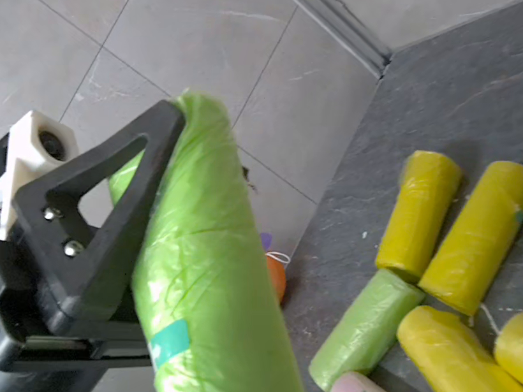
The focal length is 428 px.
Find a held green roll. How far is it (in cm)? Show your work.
Pixel: (217, 291)
Opposite edges: (136, 311), (269, 275)
Span in pixels = √((269 - 136)² + (311 - 275)²) = 138 px
True span ≈ 4.8 cm
Depth = focal length × true span / span in pixels = 428 × 4.8 / 138 = 14.9 cm
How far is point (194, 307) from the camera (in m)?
0.137
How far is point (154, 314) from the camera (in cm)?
14.4
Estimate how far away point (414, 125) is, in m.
0.607
